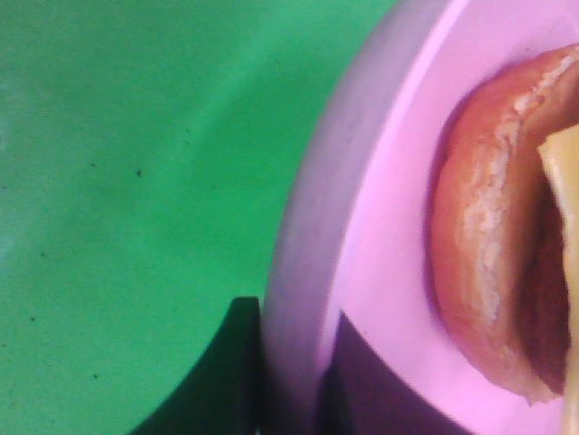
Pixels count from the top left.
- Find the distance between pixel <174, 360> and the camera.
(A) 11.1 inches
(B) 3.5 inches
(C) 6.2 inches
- A
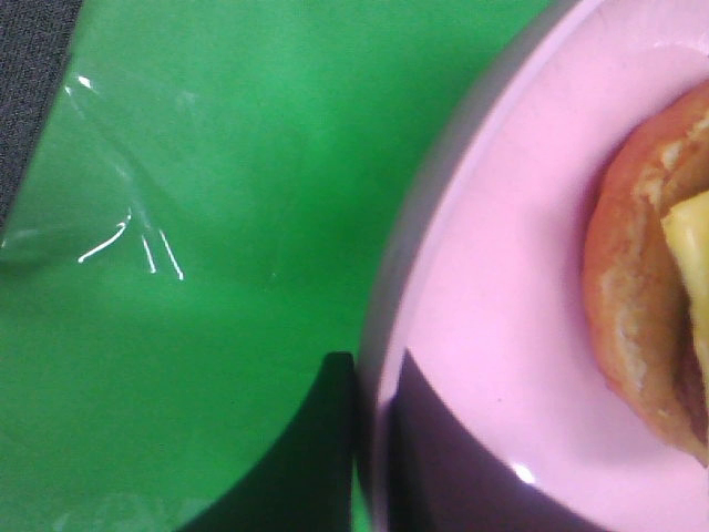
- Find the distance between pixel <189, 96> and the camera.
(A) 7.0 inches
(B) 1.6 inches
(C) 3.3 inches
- A
